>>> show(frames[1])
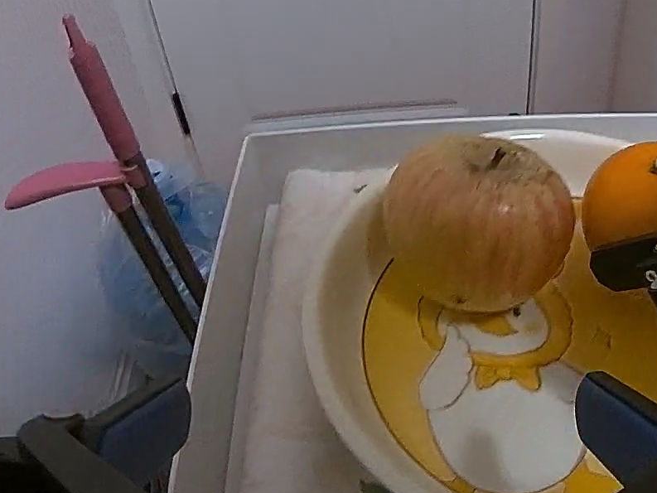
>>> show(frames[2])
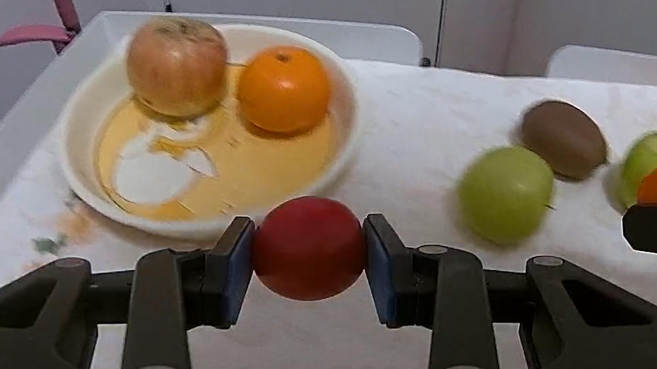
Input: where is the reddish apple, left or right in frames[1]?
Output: right
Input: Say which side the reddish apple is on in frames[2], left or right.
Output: left
